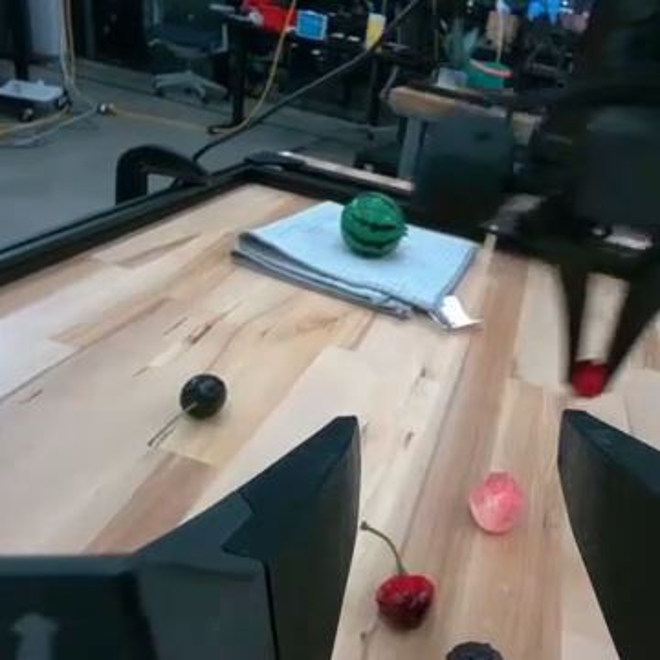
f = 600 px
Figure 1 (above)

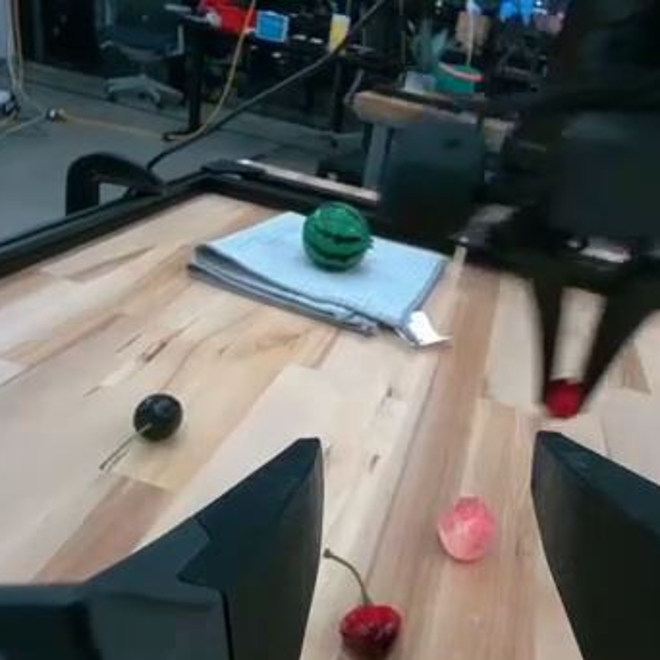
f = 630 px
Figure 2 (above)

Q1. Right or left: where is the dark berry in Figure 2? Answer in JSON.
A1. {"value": "left"}

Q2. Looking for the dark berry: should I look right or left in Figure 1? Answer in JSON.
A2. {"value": "left"}

